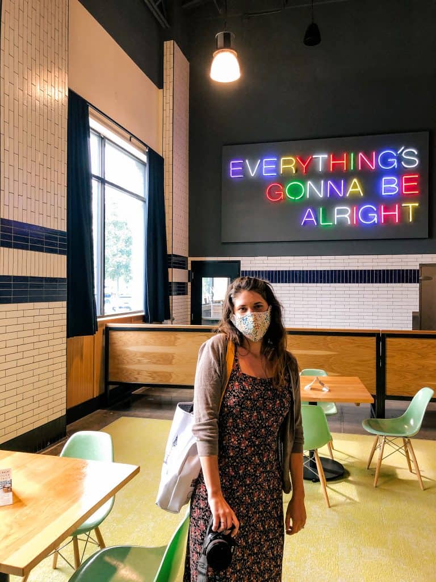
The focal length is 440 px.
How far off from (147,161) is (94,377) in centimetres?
358

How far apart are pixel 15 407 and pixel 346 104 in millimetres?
7049

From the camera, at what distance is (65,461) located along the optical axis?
2.09m

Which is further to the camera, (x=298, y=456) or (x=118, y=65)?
(x=118, y=65)

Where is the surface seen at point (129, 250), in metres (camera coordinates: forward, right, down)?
(7.02, -1.42, -0.65)

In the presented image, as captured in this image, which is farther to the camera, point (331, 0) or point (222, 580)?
point (331, 0)

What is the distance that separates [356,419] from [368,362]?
76 cm

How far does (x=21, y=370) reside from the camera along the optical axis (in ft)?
13.3

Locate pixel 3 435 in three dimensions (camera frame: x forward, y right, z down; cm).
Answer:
(382, -186, 125)

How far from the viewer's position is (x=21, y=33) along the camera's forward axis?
4012mm

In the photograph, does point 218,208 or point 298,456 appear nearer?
point 298,456

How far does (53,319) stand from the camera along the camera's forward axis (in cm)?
452

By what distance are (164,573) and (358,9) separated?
29.3 feet

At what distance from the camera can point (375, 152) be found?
7527 mm

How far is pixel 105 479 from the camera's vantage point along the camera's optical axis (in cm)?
187

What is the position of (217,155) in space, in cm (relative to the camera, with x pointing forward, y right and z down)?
(834, -2, -257)

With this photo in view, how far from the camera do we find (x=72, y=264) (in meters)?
4.93

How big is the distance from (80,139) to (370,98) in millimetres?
5207

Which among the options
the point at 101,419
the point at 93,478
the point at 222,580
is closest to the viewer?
the point at 222,580

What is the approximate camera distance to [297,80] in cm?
793

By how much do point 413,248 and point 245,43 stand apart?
4.82 m

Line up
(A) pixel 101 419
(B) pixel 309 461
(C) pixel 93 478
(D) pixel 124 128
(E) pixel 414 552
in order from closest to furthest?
(C) pixel 93 478, (E) pixel 414 552, (B) pixel 309 461, (A) pixel 101 419, (D) pixel 124 128

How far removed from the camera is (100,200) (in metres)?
6.07
